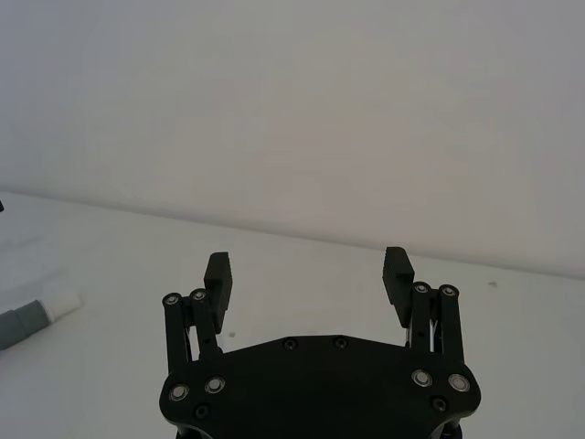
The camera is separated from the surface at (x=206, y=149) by 494 mm.
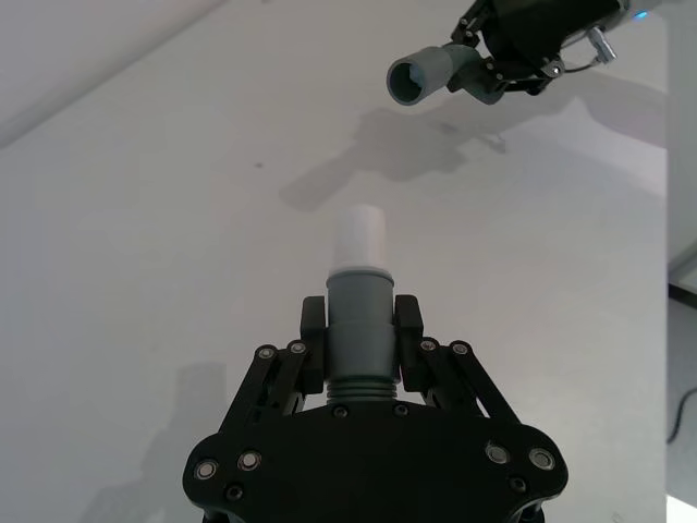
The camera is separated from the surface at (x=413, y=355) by 145 mm.
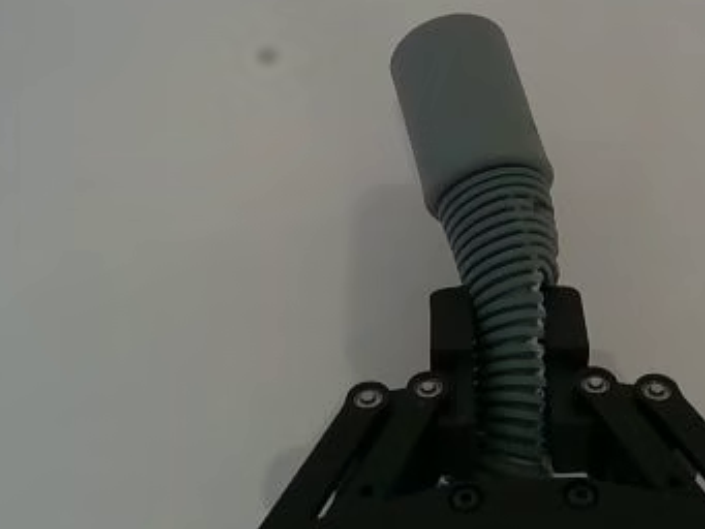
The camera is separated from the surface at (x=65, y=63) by 248 mm.
